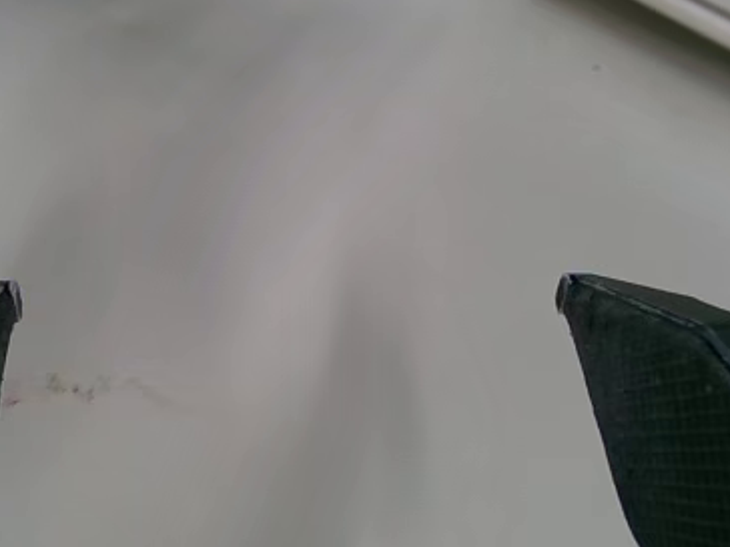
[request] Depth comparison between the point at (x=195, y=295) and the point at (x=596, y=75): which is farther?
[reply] In terms of distance to the camera, between the point at (x=195, y=295) and the point at (x=596, y=75) the larger belongs to the point at (x=596, y=75).
